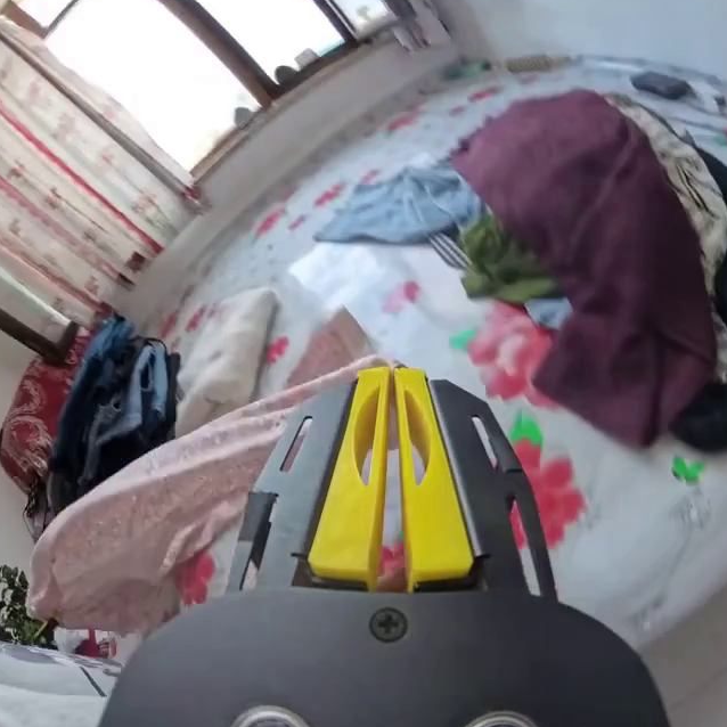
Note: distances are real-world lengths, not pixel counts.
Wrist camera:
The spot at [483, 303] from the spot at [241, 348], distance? 21.1 inches
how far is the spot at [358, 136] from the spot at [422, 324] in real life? 58.8 inches
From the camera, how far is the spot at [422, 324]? 21.6 inches
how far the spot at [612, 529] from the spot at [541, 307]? 11.9 inches
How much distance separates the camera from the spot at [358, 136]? 58.4 inches
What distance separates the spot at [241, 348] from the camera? 28.3 inches
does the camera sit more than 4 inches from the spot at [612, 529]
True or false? true
